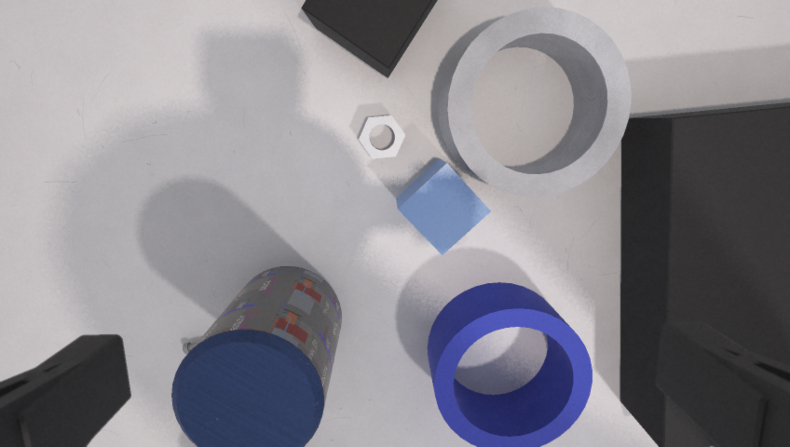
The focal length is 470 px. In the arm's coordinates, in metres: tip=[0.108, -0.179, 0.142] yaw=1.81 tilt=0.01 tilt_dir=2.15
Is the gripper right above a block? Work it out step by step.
Block: at (442, 206)
Going straight down, the gripper lands at: (386, 195)
Offset right in the picture: about 0.033 m
Offset up in the picture: about -0.001 m
Picture right, in the arm's axes = (cos(yaw), sin(yaw)) = (cos(1.81), sin(1.81)) = (-0.237, 0.972)
Picture up, in the arm's axes = (-sin(yaw), cos(yaw)) = (-0.972, -0.237)
Move = offset right * picture right + offset up * picture up = 0.033 * (-0.237, 0.972) + (-0.001) * (-0.972, -0.237) = (-0.007, 0.032) m
New position = tip + move = (0.108, -0.179) + (-0.007, 0.032) = (0.101, -0.147) m
Length of the move = sqrt((-0.007)^2 + 0.032^2) = 0.033 m
Lined up (within 0.02 m)? 0.033 >= 0.02, so no
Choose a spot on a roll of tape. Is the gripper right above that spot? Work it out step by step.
Roll of tape: at (590, 88)
Going straight down, the gripper lands at: (386, 195)
Offset right in the picture: about 0.121 m
Offset up in the picture: about 0.066 m
Picture right, in the arm's axes = (cos(yaw), sin(yaw)) = (cos(1.81), sin(1.81)) = (-0.237, 0.972)
Picture up, in the arm's axes = (-sin(yaw), cos(yaw)) = (-0.972, -0.237)
Move = offset right * picture right + offset up * picture up = 0.121 * (-0.237, 0.972) + 0.066 * (-0.972, -0.237) = (-0.093, 0.102) m
New position = tip + move = (0.108, -0.179) + (-0.093, 0.102) = (0.015, -0.077) m
Length of the move = sqrt((-0.093)^2 + 0.102^2) = 0.138 m
Lined up (within 0.02 m)? 0.138 >= 0.02, so no
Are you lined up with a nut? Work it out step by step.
Nut: at (392, 147)
Going straight down, the gripper lands at: (386, 195)
Offset right in the picture: about 0.004 m
Offset up in the picture: about 0.033 m
Picture right, in the arm's axes = (cos(yaw), sin(yaw)) = (cos(1.81), sin(1.81)) = (-0.237, 0.972)
Picture up, in the arm's axes = (-sin(yaw), cos(yaw)) = (-0.972, -0.237)
Move = offset right * picture right + offset up * picture up = 0.004 * (-0.237, 0.972) + 0.033 * (-0.972, -0.237) = (-0.033, -0.004) m
New position = tip + move = (0.108, -0.179) + (-0.033, -0.004) = (0.075, -0.183) m
Length of the move = sqrt((-0.033)^2 + (-0.004)^2) = 0.033 m
Lined up (within 0.02 m)? 0.033 >= 0.02, so no
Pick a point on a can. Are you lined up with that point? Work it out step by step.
Can: at (262, 365)
Going straight down, the gripper lands at: (386, 195)
Offset right in the picture: about -0.061 m
Offset up in the picture: about -0.063 m
Picture right, in the arm's axes = (cos(yaw), sin(yaw)) = (cos(1.81), sin(1.81)) = (-0.237, 0.972)
Picture up, in the arm's axes = (-sin(yaw), cos(yaw)) = (-0.972, -0.237)
Move = offset right * picture right + offset up * picture up = -0.061 * (-0.237, 0.972) + (-0.063) * (-0.972, -0.237) = (0.076, -0.044) m
New position = tip + move = (0.108, -0.179) + (0.076, -0.044) = (0.184, -0.223) m
Length of the move = sqrt(0.076^2 + (-0.044)^2) = 0.088 m
Lined up (within 0.02 m)? 0.088 >= 0.02, so no
